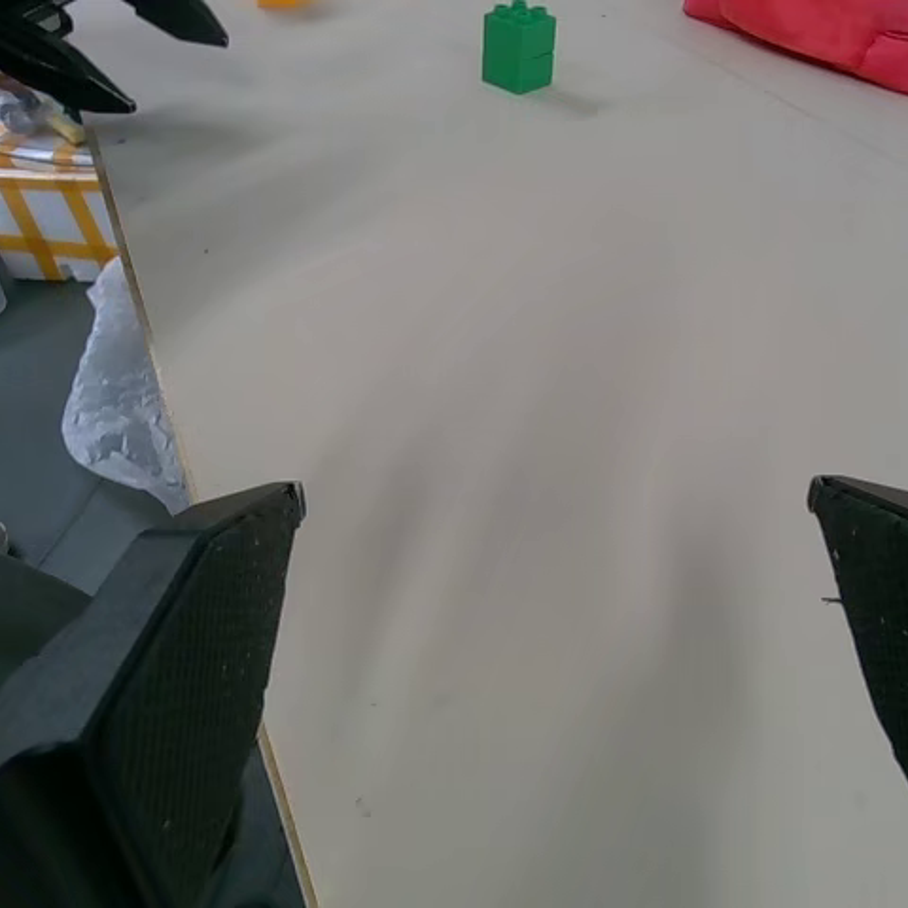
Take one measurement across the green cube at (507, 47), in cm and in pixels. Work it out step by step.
Physical size ≈ 4.1 cm
Opposite edges: (483, 47), (553, 47)
Size in pixels = 553 - 483 = 70 px
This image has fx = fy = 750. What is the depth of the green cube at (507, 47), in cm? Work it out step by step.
Distance = focal length × physical size / size in pixels = 750 × 4.1 / 70 = 43.9 cm
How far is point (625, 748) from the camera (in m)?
0.158
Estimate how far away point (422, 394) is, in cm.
23.8
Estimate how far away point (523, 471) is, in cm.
21.5
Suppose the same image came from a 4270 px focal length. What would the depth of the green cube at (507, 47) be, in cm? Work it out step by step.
Distance = focal length × physical size / size in pixels = 4270 × 4.1 / 70 = 250.1 cm
